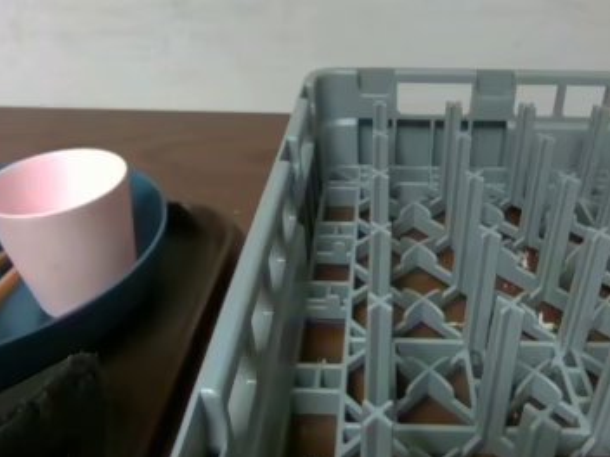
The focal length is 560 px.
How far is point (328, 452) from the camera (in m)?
0.262
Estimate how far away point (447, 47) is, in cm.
56.7
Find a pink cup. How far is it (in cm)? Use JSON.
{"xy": [54, 182], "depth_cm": 33.2}
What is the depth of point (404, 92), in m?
0.482
